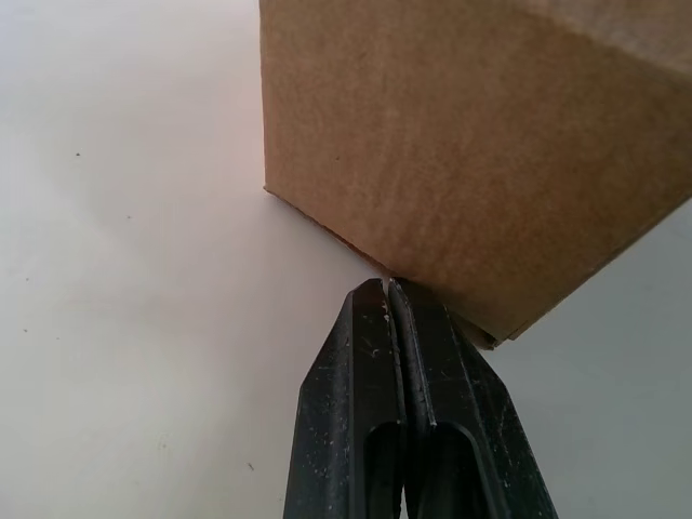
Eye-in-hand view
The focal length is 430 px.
### Looking at this photo, what's the depth of pixel 123,484? A rough figure will do.
8 centimetres

### Taking depth into account, what's the distance between pixel 452,270 and pixel 64,308? A rough figure will do.
8 centimetres

### Estimate the camera's range to pixel 247,340. A rough figure will do.
9 centimetres

### Work out how far pixel 452,270 is from the camera's viewpoint. A rough figure will do.
8 centimetres

### depth of pixel 402,83
A rough figure will do.
6 centimetres

### Distance from pixel 247,340 to pixel 402,83? A rough figure will do.
6 centimetres

### Looking at this photo, what's the depth of pixel 64,308? A rough figure will do.
9 centimetres

